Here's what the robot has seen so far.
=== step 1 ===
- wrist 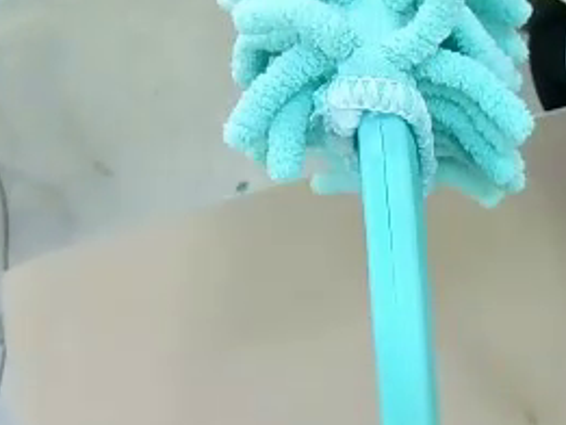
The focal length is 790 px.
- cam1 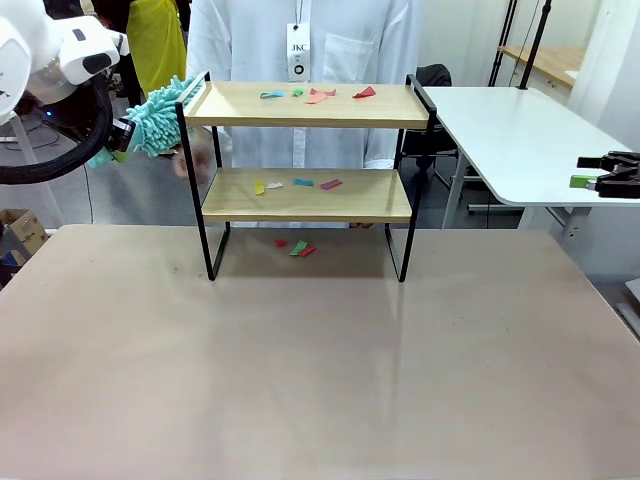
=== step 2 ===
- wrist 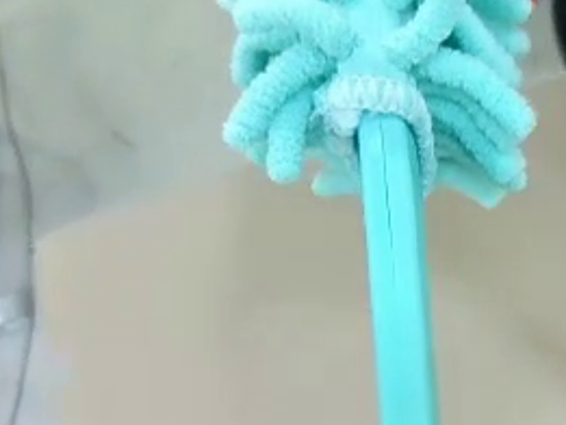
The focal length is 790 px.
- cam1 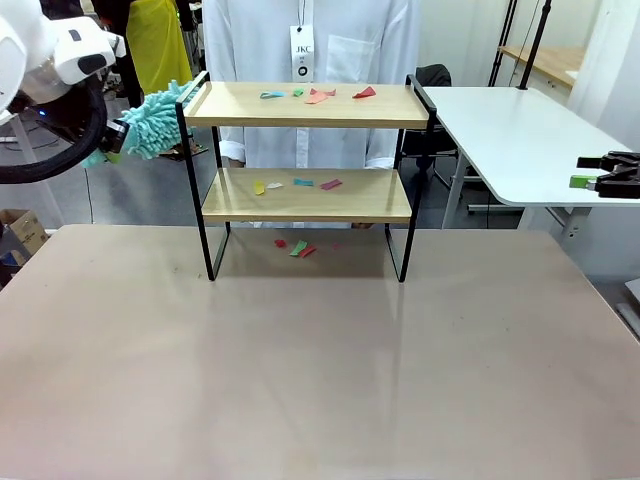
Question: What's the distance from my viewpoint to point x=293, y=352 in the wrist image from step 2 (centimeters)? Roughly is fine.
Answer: 45 cm.

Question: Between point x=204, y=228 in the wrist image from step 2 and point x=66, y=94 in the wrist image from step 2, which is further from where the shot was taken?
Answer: Point x=66, y=94 in the wrist image from step 2.

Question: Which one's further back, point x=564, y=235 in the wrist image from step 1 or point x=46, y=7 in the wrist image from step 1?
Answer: Point x=46, y=7 in the wrist image from step 1.

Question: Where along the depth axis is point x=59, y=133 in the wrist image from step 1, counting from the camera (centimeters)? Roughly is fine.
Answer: 173 cm.

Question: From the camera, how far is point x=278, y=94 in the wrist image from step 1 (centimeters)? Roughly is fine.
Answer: 14 cm.

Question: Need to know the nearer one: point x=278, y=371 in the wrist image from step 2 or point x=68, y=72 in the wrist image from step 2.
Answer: Point x=278, y=371 in the wrist image from step 2.

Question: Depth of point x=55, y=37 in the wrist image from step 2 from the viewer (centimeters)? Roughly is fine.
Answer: 181 cm.

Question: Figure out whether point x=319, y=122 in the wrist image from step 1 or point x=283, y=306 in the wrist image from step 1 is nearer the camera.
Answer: Point x=319, y=122 in the wrist image from step 1.

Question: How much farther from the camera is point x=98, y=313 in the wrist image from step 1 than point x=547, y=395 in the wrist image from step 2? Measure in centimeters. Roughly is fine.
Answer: 10 cm.

